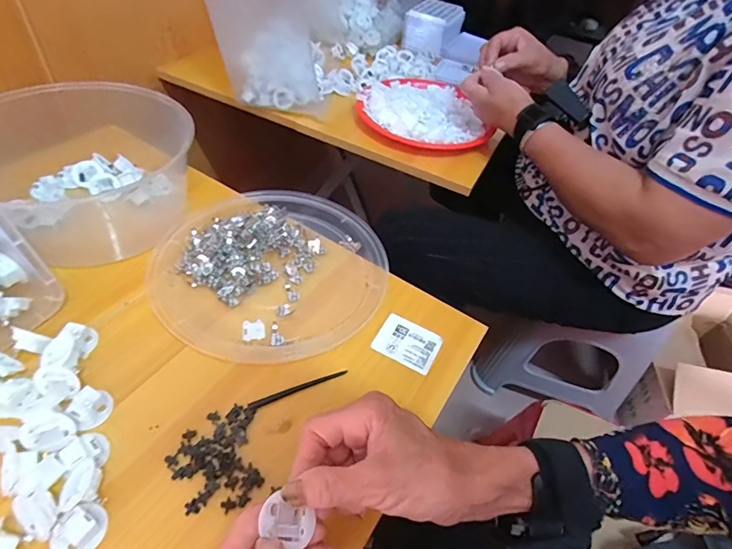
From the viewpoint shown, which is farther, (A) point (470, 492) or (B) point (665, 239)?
(B) point (665, 239)

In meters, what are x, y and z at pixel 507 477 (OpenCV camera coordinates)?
(0.082, 0.118, 0.250)

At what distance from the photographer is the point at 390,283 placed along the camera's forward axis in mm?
455

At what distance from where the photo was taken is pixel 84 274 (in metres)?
0.429

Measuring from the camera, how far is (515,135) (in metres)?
0.588

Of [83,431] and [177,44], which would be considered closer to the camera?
[83,431]

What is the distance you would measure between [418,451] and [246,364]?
0.591 feet

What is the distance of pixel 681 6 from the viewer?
1.559ft

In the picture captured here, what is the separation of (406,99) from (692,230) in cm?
41.7

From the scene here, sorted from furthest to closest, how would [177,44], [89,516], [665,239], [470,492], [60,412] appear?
[177,44]
[665,239]
[60,412]
[89,516]
[470,492]

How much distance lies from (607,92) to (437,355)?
37.6 cm

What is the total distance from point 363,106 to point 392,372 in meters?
0.448

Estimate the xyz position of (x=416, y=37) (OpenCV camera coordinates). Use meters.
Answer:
(0.098, -0.457, 0.824)

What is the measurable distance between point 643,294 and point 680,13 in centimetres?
33.0

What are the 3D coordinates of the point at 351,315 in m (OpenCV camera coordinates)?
(-0.014, 0.040, 0.424)

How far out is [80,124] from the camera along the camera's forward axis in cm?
56.7

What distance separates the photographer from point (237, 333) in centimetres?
39.2

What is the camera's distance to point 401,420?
0.872ft

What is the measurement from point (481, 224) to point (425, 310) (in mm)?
218

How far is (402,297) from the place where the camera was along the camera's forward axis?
446mm

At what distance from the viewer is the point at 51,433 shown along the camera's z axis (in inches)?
12.08

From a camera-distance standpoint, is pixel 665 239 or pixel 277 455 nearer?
pixel 277 455

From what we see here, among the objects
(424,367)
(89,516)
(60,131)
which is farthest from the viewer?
(60,131)
